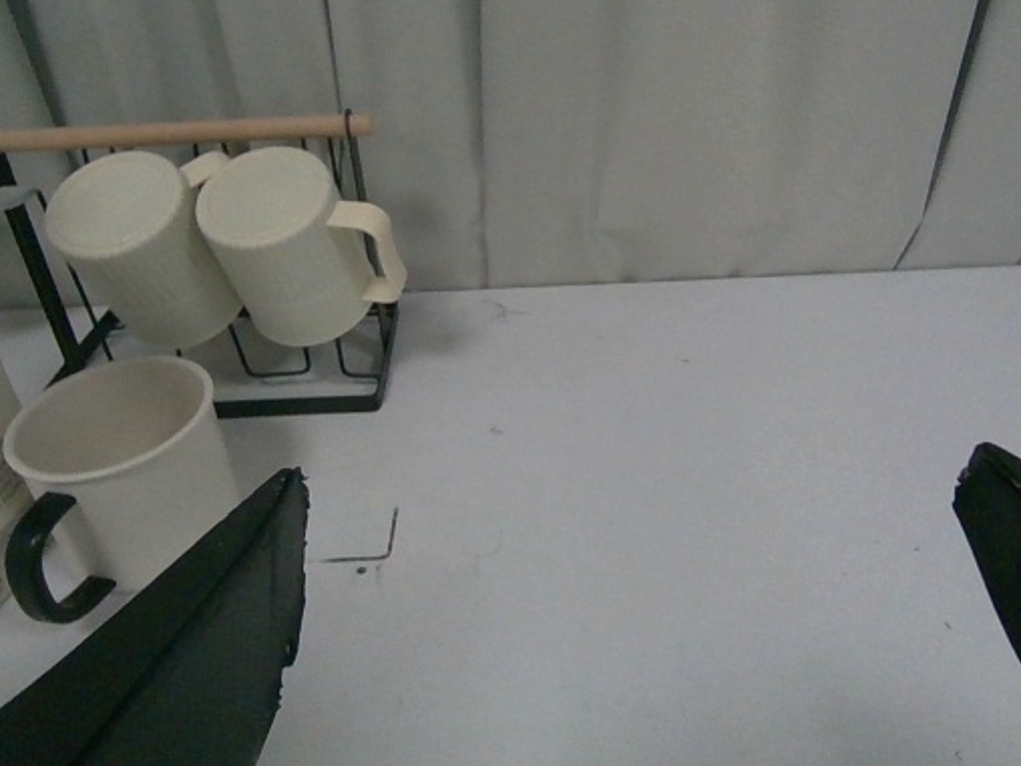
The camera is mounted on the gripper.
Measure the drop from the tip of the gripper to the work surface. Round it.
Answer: I'd estimate 26cm.
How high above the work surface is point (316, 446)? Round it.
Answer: It's 0cm up.
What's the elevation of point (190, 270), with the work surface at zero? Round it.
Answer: It's 12cm up.
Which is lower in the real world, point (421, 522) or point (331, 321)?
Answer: Point (421, 522) is lower.
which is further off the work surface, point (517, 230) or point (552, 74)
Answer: Point (552, 74) is higher.
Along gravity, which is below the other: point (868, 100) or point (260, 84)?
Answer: It's point (868, 100).
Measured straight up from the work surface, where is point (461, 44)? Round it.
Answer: Its height is 20cm.
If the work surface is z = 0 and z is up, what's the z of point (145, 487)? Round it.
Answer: It's 7cm up.
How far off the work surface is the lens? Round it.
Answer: The camera is at 33cm.
